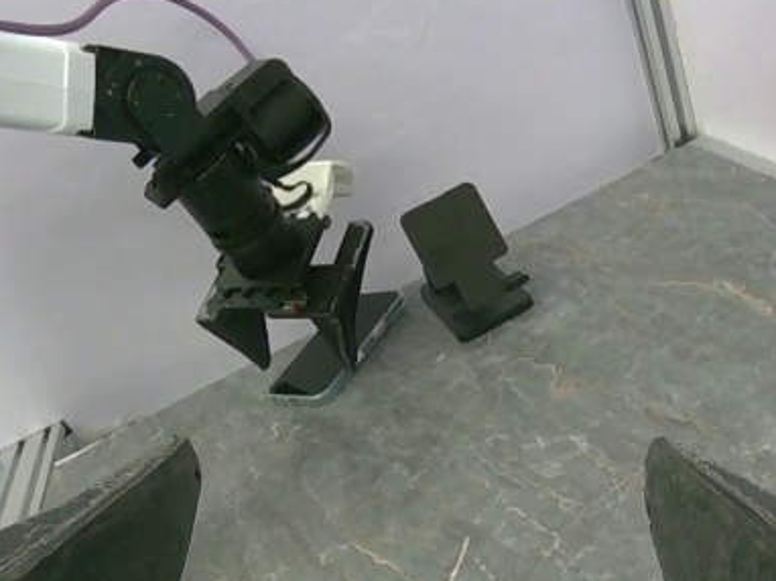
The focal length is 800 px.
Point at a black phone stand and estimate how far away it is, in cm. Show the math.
Location: (468, 261)
Endpoints: (428, 202), (496, 325)
Span in pixels = sqrt((496 - 428)^2 + (325 - 202)^2) = 141 px
Physical span ≈ 11.4 cm
Distance from the camera = focal length * physical span / span in pixels = 800 * 11.4 / 141 = 64.7 cm
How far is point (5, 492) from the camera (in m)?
0.745
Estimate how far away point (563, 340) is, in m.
0.605
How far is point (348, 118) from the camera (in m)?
0.772
